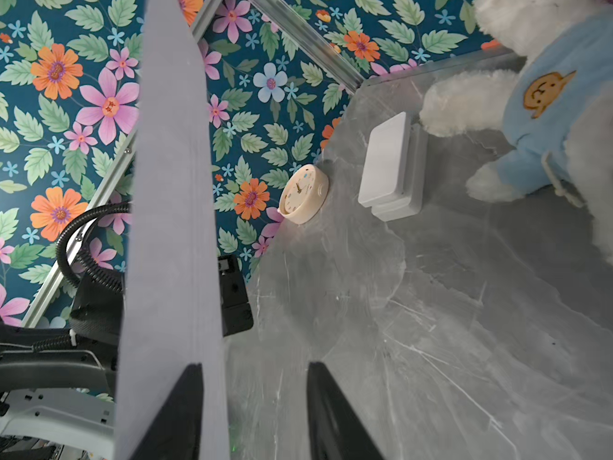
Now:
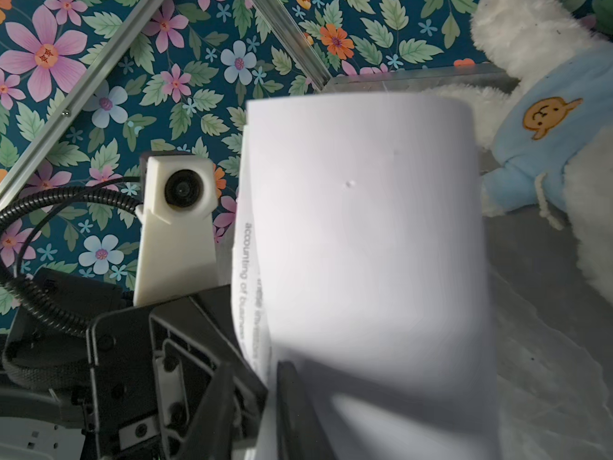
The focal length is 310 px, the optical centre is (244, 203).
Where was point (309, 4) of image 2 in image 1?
[329, 17]
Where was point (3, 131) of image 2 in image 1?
[83, 172]
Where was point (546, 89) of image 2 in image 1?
[542, 66]
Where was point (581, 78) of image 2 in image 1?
[575, 49]
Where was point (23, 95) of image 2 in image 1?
[95, 141]
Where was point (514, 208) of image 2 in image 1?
[532, 190]
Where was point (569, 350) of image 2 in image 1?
[593, 333]
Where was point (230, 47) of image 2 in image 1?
[261, 70]
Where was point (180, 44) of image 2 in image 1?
[216, 76]
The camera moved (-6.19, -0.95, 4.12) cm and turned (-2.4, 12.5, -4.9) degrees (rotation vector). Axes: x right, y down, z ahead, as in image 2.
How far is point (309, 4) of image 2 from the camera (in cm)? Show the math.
Same point in image 1: (329, 17)
Lens distortion: small, but non-square pixels can throw off triangulation
Depth by eye: about 61.8 cm
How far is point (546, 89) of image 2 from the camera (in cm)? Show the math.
Same point in image 1: (542, 66)
Lens distortion: small, but non-square pixels can throw off triangulation
Depth by eye: about 27.5 cm
